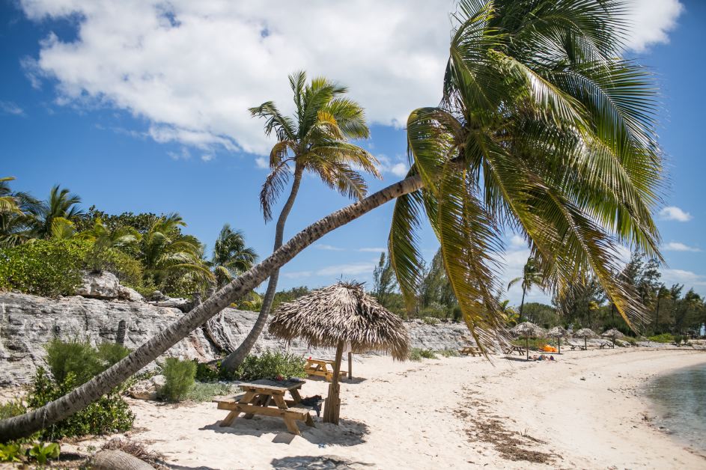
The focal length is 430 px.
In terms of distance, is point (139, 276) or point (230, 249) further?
point (230, 249)

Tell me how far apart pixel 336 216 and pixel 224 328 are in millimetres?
10141

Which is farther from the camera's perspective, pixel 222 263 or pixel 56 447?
pixel 222 263

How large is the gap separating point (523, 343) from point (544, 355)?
29.7ft

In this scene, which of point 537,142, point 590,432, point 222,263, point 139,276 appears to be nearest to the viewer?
point 537,142

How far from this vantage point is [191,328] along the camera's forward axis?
4832mm

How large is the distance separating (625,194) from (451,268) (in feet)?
6.47

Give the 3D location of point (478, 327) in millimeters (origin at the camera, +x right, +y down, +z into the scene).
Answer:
(1457, 1078, 5004)

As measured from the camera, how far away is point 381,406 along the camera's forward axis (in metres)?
10.8

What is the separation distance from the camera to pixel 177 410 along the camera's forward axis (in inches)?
320

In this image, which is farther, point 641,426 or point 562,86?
point 641,426

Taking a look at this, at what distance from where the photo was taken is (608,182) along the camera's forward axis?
14.7ft

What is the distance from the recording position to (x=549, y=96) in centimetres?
432

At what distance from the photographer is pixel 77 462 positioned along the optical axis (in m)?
4.82

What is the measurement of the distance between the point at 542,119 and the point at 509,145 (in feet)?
3.19

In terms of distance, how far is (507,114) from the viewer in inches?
203

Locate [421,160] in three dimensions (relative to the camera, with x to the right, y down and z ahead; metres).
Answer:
(0.79, -0.86, 4.95)

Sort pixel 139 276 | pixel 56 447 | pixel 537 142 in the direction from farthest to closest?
pixel 139 276 → pixel 537 142 → pixel 56 447

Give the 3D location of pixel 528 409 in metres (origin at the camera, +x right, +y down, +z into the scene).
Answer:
(5.40, 5.35, 13.19)

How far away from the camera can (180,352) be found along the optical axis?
11.8 m

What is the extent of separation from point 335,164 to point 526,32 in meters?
7.12

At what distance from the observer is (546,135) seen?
17.0ft

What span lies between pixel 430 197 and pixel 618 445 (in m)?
8.33
